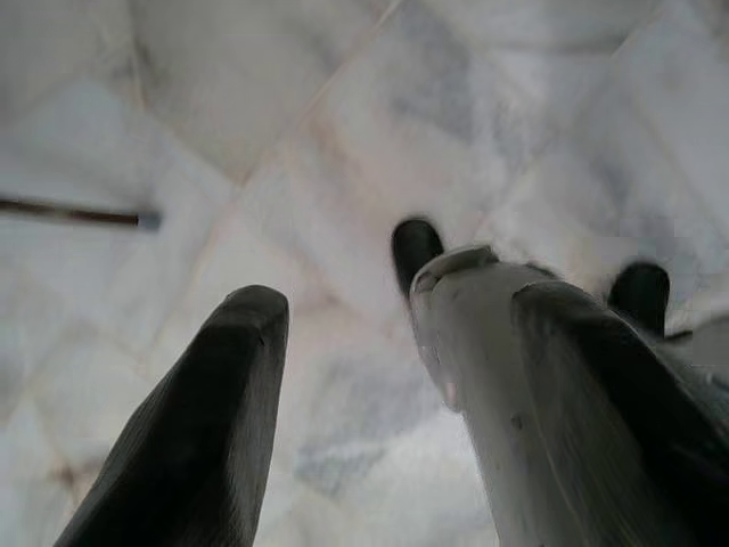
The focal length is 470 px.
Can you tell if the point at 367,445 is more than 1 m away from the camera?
No

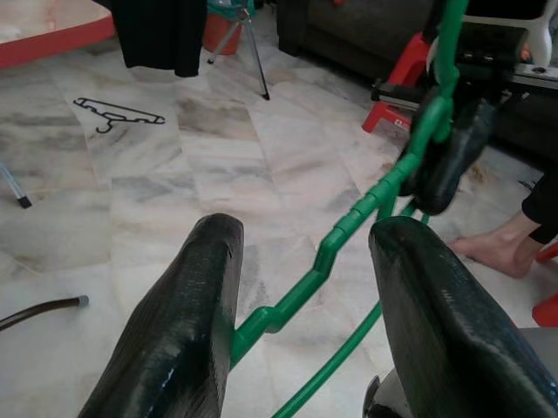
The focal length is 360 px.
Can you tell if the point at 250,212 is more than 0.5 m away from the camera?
Yes

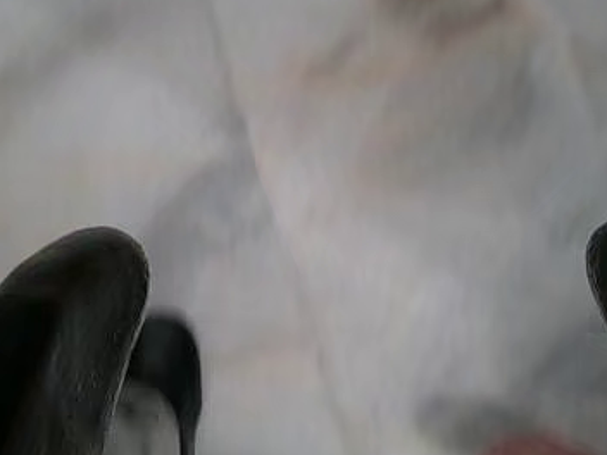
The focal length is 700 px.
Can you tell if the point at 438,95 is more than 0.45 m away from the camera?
Yes

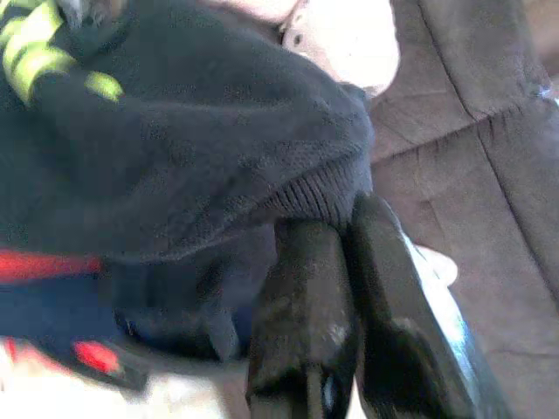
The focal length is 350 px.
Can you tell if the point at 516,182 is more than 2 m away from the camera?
No

